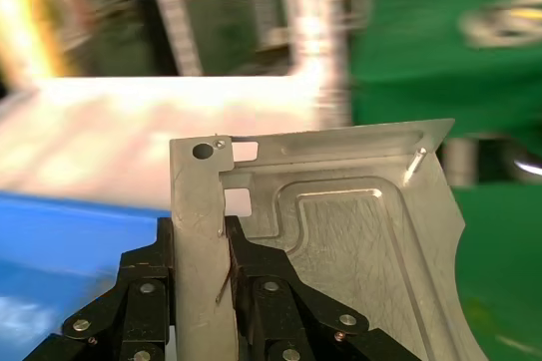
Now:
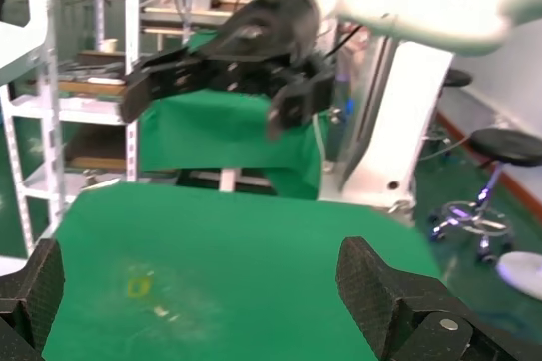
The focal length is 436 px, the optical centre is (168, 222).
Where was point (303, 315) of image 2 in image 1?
out of view
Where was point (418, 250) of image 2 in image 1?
out of view
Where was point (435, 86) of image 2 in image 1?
out of view
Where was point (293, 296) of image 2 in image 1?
out of view
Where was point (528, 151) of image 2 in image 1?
out of view
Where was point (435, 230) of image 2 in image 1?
out of view
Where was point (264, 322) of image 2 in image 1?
out of view
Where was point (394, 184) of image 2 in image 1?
out of view
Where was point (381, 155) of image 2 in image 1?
out of view
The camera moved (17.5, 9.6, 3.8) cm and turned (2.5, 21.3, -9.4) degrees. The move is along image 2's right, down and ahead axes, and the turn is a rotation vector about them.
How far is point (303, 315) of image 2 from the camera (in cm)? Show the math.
In image 1: out of view, so can't triangulate
Depth ≈ 56.0 cm
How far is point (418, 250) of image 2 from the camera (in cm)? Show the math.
In image 1: out of view, so can't triangulate
Depth ≈ 69.5 cm
